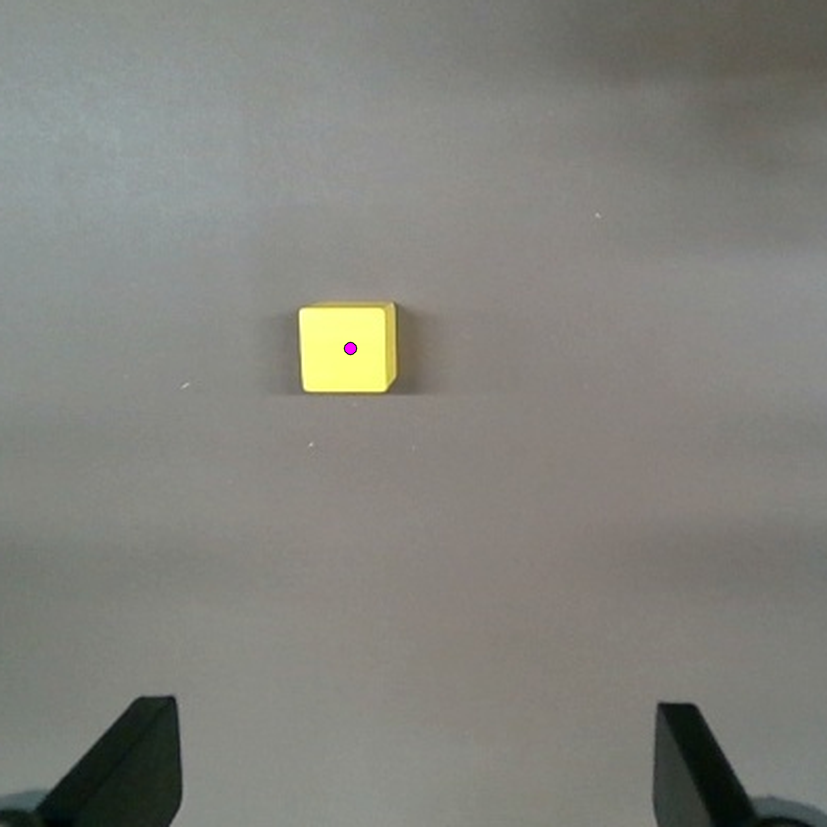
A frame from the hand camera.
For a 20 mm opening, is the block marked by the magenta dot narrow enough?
No.
